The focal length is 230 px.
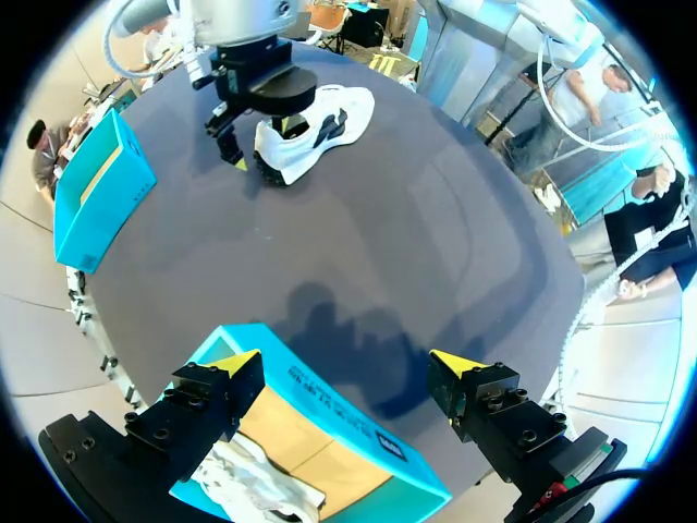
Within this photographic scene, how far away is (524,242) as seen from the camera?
1.337 feet

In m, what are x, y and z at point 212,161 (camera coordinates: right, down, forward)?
(-0.278, -0.217, 0.384)

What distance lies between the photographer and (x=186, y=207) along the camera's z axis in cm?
35.9

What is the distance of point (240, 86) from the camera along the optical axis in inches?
6.07

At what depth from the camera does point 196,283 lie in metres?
0.333

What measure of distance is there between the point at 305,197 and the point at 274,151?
0.320ft

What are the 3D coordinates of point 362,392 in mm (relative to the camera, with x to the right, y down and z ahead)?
(24, 197, 322)

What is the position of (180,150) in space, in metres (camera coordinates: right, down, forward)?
(-0.392, -0.272, 0.386)

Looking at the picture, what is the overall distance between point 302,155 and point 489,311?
0.438 meters

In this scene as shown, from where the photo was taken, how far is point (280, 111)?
181 mm

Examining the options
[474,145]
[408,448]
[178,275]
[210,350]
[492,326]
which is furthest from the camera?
[474,145]

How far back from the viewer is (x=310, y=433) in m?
0.295

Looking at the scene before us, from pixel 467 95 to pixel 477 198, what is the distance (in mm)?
567

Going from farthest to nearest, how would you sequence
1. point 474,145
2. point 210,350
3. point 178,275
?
point 474,145, point 178,275, point 210,350

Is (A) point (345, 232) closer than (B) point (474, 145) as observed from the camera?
Yes

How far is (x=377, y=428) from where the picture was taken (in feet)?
0.938

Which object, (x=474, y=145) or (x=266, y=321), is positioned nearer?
(x=266, y=321)

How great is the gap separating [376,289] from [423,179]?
0.775 feet

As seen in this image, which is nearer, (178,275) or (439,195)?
(178,275)

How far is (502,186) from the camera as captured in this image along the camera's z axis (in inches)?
17.02

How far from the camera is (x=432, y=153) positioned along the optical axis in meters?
0.429

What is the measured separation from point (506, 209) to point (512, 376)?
49.4 cm

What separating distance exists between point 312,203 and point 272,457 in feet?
1.472
